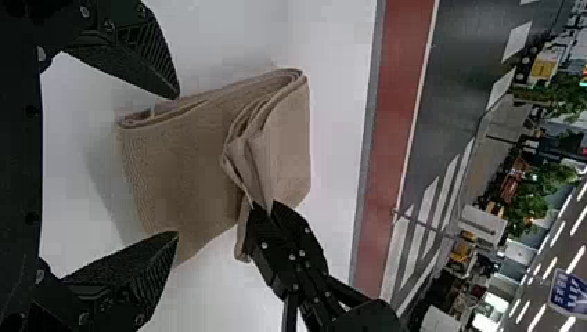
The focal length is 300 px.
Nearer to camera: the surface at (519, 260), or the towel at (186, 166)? towel at (186, 166)
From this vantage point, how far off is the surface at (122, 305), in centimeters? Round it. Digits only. 13
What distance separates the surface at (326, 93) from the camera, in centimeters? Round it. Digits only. 46
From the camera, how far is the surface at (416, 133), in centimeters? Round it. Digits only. 319
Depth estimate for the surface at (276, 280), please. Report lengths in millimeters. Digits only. 246
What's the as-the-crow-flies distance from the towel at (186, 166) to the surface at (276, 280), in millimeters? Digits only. 139
